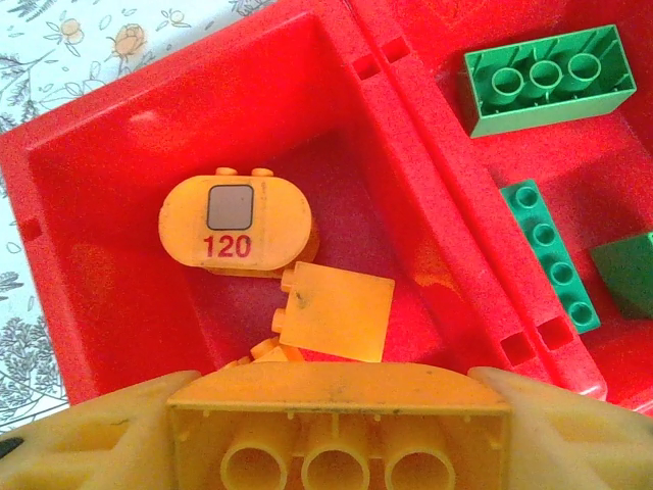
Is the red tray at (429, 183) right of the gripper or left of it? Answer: Right
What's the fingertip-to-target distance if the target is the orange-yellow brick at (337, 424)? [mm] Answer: 24 millimetres
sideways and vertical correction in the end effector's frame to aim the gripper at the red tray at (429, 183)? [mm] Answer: 25 millimetres to the right, 39 millimetres up
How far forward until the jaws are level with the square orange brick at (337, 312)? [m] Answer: 0.053 metres
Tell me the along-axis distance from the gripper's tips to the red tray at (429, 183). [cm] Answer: 3.7 centimetres
